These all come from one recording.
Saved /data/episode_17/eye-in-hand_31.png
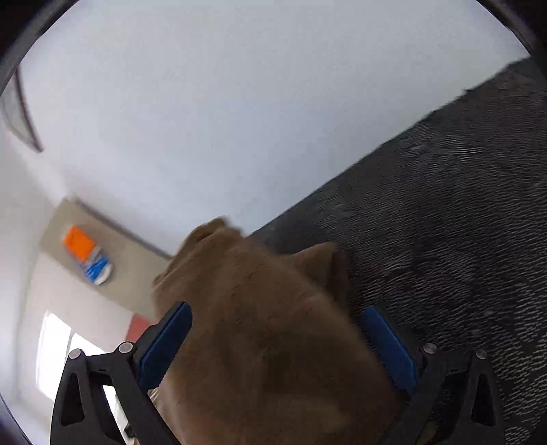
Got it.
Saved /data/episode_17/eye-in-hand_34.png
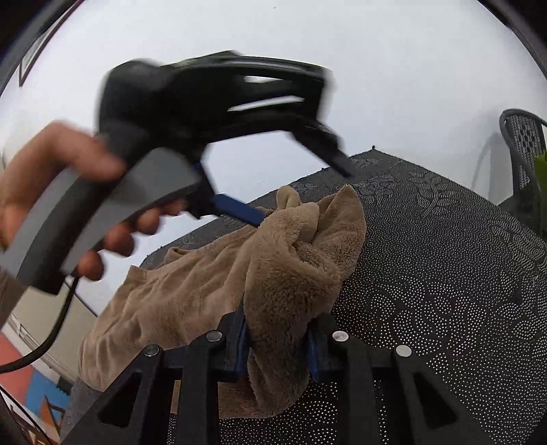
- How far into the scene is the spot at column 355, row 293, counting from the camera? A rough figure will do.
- 212 mm
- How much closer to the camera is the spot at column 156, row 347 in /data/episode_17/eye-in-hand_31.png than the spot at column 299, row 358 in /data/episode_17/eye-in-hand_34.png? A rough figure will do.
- 21 mm
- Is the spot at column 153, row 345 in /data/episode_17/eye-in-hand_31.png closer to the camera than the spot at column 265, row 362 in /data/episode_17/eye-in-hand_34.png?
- yes
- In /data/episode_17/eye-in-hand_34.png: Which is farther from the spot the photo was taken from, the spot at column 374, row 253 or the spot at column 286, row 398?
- the spot at column 374, row 253
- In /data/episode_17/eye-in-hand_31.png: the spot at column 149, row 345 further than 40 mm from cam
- yes
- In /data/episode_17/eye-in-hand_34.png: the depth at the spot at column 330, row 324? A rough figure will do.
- 85 mm
